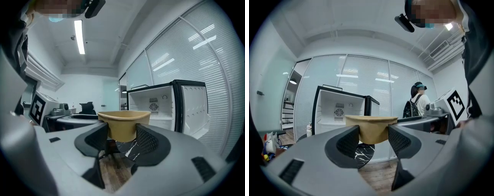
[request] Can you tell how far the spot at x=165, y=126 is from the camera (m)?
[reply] 0.469
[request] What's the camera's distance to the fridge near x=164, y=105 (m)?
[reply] 0.509
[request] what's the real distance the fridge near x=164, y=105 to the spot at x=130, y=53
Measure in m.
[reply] 2.063
